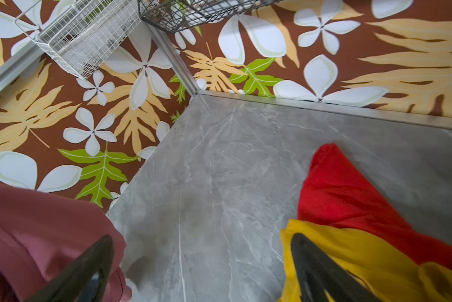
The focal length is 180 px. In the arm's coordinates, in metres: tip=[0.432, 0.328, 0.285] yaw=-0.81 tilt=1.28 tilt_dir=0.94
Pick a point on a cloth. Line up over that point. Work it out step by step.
Cloth: at (341, 201)
Spot straight below the gripper: (280, 290)
Gap right in the picture ≈ 0.111 m
Gap up in the picture ≈ 0.089 m
Picture right, in the arm's axes = (cos(yaw), sin(yaw)) = (cos(-0.81), sin(-0.81)) = (0.689, -0.724)
Picture up, in the arm's axes = (-sin(yaw), cos(yaw)) = (0.724, 0.689)
Move = gap right × picture right + gap up × picture up = 0.111 × (0.689, -0.724) + 0.089 × (0.724, 0.689) = (0.141, -0.019) m
Target = tip + move = (0.432, 0.328) + (0.141, -0.019) = (0.573, 0.309) m
Length of the move = √(0.141² + (-0.019)²) = 0.142 m
Lined up already (within 0.02 m)? 0.142 ≥ 0.02, so no
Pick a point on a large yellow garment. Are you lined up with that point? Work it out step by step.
Large yellow garment: at (399, 280)
Spot straight below the gripper: (280, 290)
Gap right in the picture ≈ 0.113 m
Gap up in the picture ≈ -0.004 m
Picture right, in the arm's axes = (cos(yaw), sin(yaw)) = (cos(-0.81), sin(-0.81)) = (0.689, -0.724)
Picture up, in the arm's axes = (-sin(yaw), cos(yaw)) = (0.724, 0.689)
Move = gap right × picture right + gap up × picture up = 0.113 × (0.689, -0.724) + (-0.004) × (0.724, 0.689) = (0.075, -0.085) m
Target = tip + move = (0.432, 0.328) + (0.075, -0.085) = (0.507, 0.243) m
Length of the move = √(0.075² + (-0.085)²) = 0.113 m
Lined up (within 0.02 m)? 0.113 ≥ 0.02, so no
